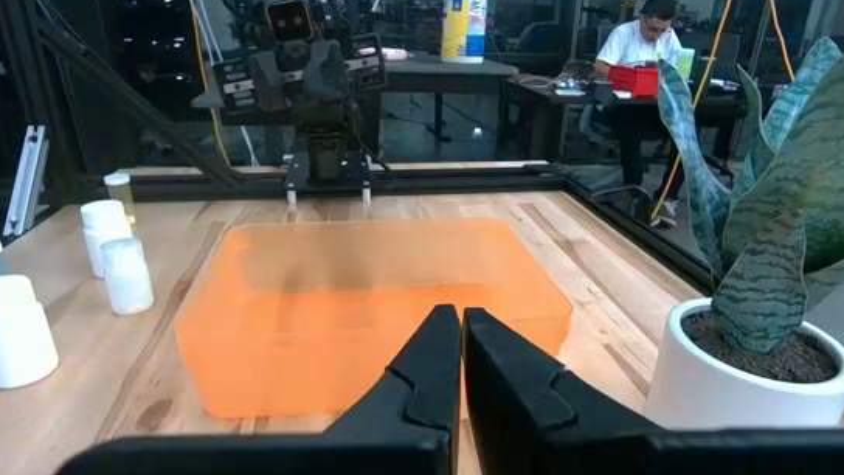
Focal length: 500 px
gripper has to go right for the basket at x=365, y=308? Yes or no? no
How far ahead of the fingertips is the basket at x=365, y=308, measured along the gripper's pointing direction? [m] roughly 0.310 m
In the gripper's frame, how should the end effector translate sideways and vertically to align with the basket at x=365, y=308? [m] 0.059 m to the left and 0.164 m down
